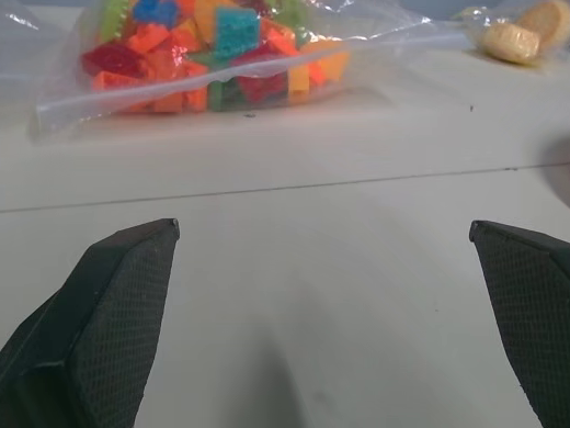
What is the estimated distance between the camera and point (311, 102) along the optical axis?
337mm

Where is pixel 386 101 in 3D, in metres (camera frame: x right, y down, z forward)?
(0.083, -0.092, 0.353)

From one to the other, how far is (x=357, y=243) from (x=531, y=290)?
0.437 ft

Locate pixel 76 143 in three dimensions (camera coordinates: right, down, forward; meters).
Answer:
(-0.126, -0.043, 0.262)

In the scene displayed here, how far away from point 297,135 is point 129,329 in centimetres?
23.9

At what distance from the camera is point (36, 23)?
0.913 ft

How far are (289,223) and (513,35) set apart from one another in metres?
0.41

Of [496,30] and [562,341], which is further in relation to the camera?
[496,30]

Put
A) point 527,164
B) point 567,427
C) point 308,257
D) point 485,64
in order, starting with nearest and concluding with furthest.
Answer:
point 567,427 → point 308,257 → point 527,164 → point 485,64

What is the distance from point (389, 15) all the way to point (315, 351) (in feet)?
0.84

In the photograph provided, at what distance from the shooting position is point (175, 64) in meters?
0.29

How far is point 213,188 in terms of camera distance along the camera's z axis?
238 millimetres

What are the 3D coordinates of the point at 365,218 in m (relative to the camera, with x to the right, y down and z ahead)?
(0.042, 0.002, 0.227)

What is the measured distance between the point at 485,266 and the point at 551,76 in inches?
18.74

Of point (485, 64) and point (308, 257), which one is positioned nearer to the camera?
point (308, 257)

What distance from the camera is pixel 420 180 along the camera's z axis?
26.4cm

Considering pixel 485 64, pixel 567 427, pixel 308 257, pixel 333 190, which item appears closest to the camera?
pixel 567 427

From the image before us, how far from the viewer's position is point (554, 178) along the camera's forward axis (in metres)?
0.28

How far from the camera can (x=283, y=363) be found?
6.04 inches

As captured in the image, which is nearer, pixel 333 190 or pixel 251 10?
pixel 333 190

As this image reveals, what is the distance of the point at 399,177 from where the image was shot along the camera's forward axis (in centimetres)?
26.7

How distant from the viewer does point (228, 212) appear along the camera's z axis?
223 millimetres

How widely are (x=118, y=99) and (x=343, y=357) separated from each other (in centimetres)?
20.3
